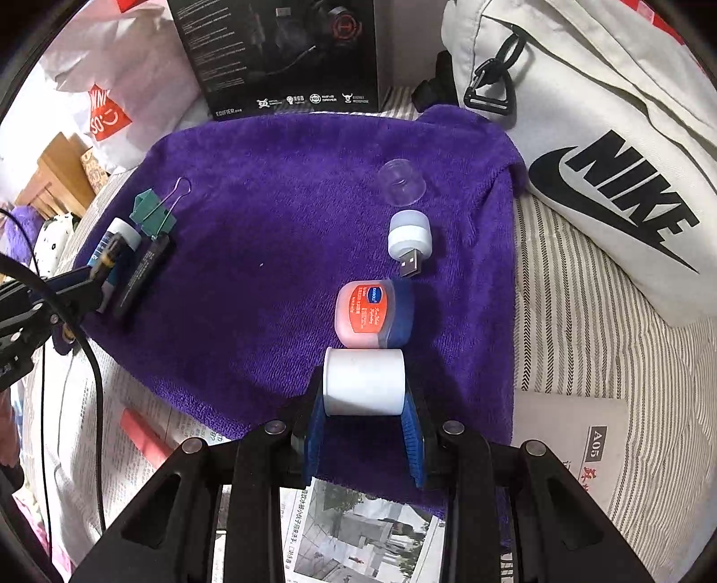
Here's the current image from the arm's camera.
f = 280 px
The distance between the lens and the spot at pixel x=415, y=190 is 159 mm.
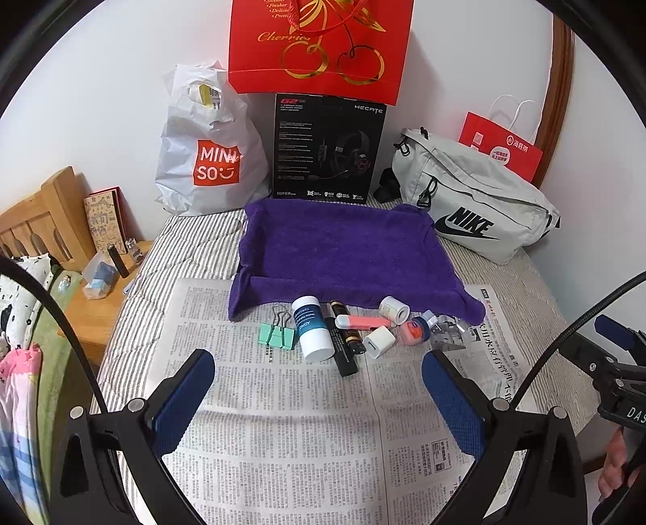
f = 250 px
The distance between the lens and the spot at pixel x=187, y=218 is 456 mm.
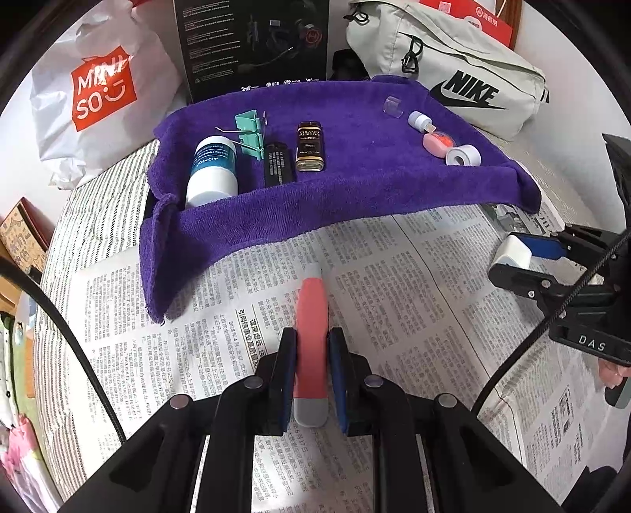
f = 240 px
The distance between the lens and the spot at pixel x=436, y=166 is 147 mm.
